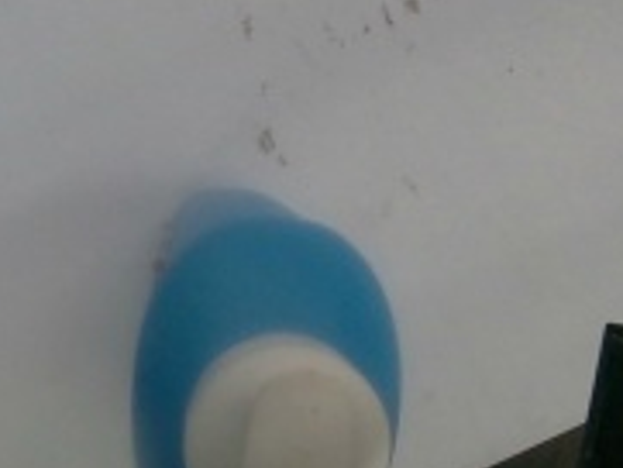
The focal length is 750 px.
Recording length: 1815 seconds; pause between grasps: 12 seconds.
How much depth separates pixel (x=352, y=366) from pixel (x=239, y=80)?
17.4cm
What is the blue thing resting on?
A white, marked surface
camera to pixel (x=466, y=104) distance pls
31.4cm
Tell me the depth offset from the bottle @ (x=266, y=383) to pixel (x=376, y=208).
20.0cm
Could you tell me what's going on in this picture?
A rounded blue object with an off-white top, probably a bottle, is seen from above on a pale surface with scattered brownish marks. A dark shape pokes in at the right edge, and a bit of brown shows in the lower right corner. The picture is rather blurry.
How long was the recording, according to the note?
1815 seconds
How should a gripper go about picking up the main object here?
Close gently around its rounded blue sides and lift it straight up, without pulling on the pale top.
